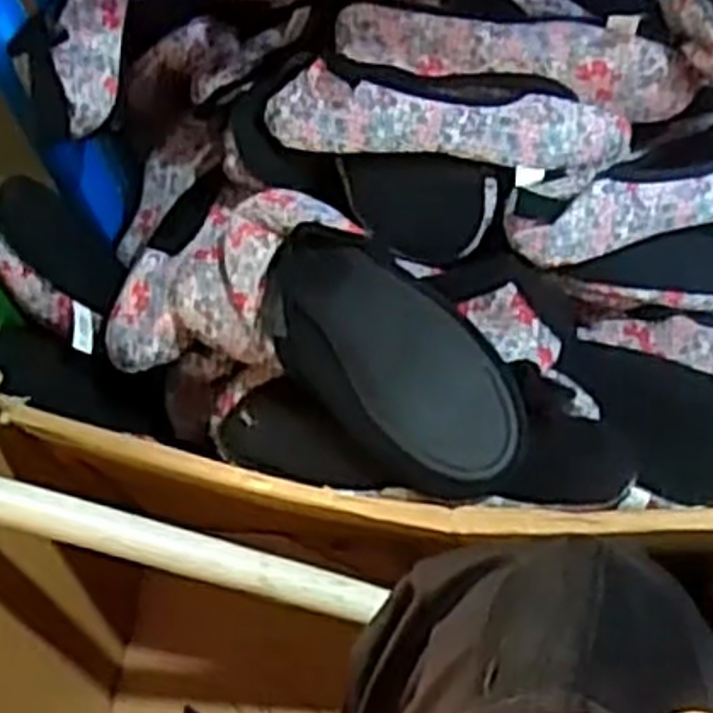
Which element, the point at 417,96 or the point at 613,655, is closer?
the point at 613,655

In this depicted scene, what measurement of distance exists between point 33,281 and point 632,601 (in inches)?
20.44

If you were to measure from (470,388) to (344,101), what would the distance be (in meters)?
0.227

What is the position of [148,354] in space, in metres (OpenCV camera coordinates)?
(-0.143, -0.002, 0.749)

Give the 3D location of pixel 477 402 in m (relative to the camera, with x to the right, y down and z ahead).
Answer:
(0.075, 0.028, 0.666)

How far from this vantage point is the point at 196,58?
0.845m

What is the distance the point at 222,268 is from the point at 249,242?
0.026 m

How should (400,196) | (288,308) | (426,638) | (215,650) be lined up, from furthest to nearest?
1. (215,650)
2. (400,196)
3. (288,308)
4. (426,638)

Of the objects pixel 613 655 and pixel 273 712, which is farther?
pixel 273 712

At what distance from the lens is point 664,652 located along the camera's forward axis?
357 mm

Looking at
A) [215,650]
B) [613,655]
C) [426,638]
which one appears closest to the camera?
[613,655]

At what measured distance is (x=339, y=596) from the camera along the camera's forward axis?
65.5 centimetres

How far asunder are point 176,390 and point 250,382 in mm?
108

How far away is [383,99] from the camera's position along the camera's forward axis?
0.746 m

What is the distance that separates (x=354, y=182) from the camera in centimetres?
77.3

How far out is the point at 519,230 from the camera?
0.730 m

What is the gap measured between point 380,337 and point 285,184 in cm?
15.6

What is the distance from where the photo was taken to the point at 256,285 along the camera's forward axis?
70.9 centimetres

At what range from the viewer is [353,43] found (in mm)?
778

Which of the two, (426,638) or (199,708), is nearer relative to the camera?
(426,638)

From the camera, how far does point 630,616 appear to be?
353 mm

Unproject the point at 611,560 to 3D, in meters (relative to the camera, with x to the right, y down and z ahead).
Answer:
(0.088, 0.070, 0.367)

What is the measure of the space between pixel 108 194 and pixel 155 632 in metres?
0.366
